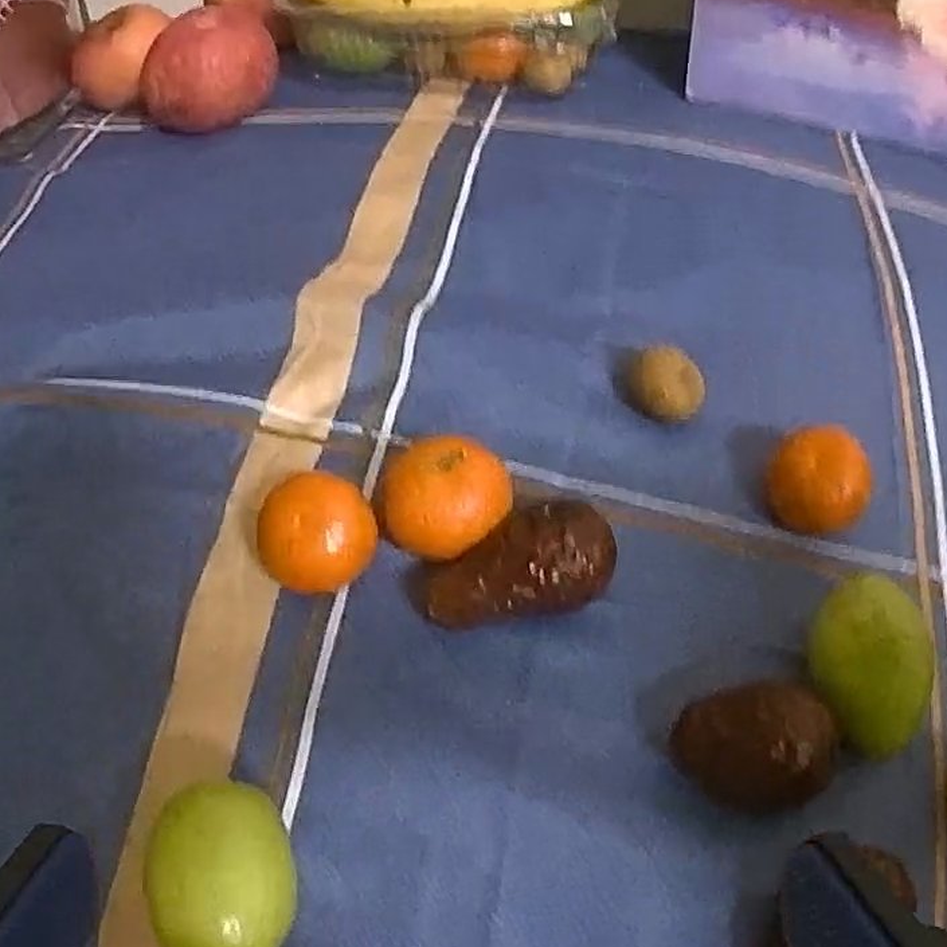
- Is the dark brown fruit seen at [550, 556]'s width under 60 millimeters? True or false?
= True.
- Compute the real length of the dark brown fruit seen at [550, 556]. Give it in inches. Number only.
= 2.1
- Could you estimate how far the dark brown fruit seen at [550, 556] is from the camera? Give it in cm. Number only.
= 22.6
